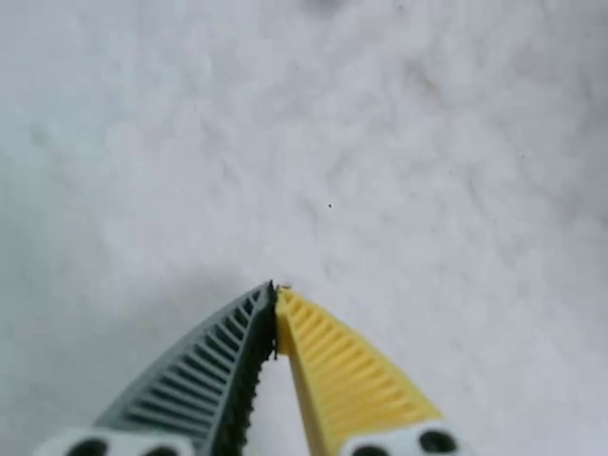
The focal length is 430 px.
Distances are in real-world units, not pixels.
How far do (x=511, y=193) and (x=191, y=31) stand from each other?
14.2cm

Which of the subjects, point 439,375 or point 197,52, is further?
point 197,52

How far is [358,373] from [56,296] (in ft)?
0.406

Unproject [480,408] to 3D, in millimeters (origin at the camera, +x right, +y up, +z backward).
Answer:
(59, -60, -144)

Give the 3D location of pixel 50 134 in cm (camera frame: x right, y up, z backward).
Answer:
(-10.2, 3.8, -17.3)

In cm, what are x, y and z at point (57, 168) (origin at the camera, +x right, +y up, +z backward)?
(-9.8, 2.4, -17.0)

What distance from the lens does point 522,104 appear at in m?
0.163

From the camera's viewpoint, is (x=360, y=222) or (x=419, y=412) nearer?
(x=419, y=412)

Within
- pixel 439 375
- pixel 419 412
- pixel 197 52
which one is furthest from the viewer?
pixel 197 52

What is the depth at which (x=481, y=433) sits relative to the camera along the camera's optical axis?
143mm

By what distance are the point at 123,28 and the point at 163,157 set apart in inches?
2.40

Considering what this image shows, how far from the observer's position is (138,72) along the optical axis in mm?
176

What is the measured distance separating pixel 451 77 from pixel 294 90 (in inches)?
2.43

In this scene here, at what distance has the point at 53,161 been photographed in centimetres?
17.1

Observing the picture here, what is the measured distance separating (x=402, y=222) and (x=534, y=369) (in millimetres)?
66

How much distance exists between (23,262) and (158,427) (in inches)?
4.70

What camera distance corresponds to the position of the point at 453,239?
156mm

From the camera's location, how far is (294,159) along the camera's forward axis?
6.50 inches

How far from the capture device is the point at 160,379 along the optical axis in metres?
0.089

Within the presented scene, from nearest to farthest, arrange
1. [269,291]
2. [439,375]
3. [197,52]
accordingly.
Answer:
[269,291]
[439,375]
[197,52]

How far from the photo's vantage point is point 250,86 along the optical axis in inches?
6.77

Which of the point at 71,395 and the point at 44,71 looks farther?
the point at 44,71

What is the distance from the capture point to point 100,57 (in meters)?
0.179
